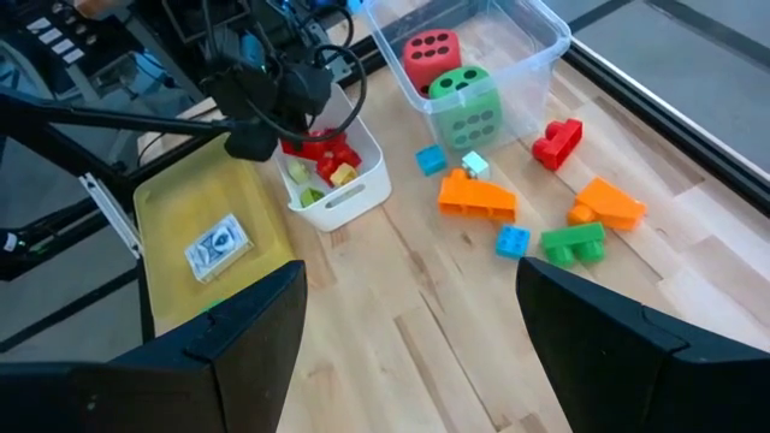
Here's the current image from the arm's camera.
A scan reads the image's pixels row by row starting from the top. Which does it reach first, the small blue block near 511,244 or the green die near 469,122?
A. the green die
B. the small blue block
A.
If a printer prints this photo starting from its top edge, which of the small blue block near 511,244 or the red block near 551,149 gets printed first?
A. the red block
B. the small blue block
A.
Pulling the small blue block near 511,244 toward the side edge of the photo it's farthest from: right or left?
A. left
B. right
A.
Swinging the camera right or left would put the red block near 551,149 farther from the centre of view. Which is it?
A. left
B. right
A.
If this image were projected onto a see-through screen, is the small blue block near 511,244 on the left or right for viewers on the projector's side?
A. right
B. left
A.
